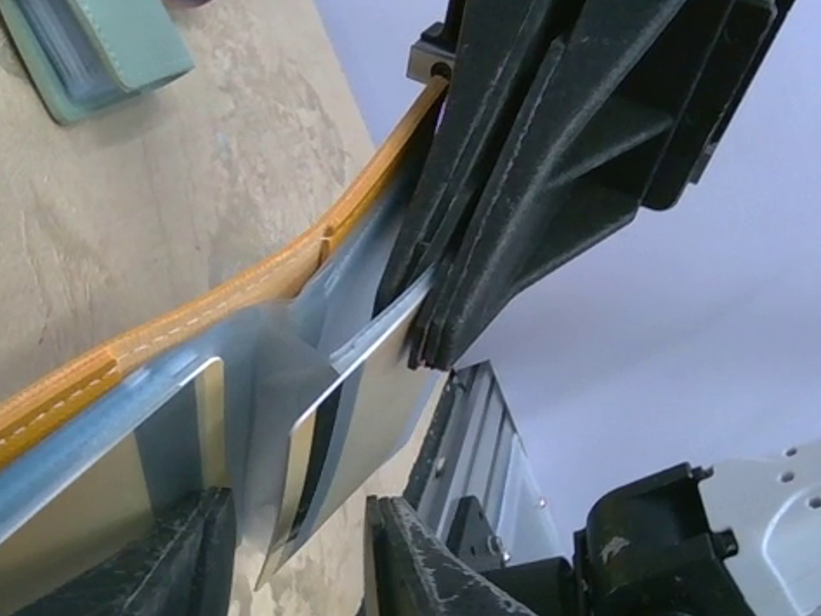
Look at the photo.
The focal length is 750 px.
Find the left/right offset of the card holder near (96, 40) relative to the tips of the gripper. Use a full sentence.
The left-right offset of the card holder near (96, 40) with respect to the end effector is 2.6 in left.
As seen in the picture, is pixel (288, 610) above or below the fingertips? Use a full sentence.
Pixel (288, 610) appears below the fingertips in the picture.
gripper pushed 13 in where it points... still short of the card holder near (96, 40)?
no
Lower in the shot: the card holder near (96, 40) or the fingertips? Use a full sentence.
In the shot, the fingertips appear lower than the card holder near (96, 40).
